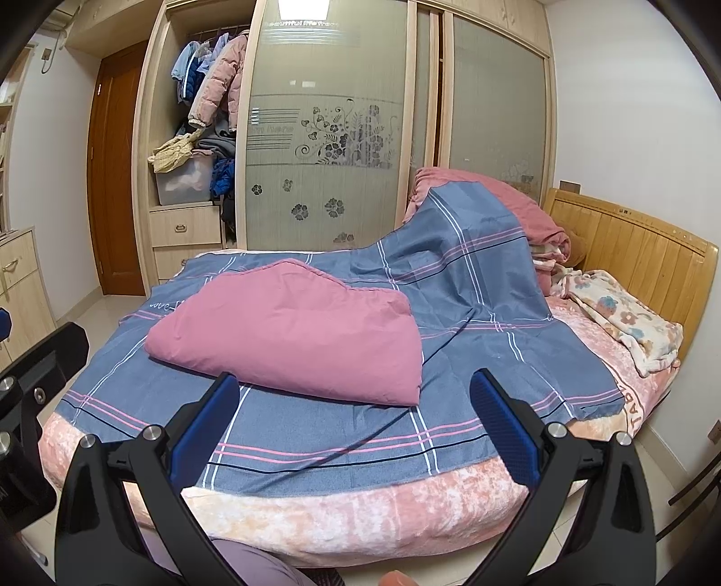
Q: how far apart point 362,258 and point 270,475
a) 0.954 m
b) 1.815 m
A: a)
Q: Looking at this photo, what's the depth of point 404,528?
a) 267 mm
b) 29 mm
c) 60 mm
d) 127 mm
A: a)
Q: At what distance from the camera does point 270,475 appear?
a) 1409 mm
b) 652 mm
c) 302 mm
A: c)
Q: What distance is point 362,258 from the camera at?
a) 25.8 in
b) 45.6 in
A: b)
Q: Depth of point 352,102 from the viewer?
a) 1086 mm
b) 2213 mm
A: a)
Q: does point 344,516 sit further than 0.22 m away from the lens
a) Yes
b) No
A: a)
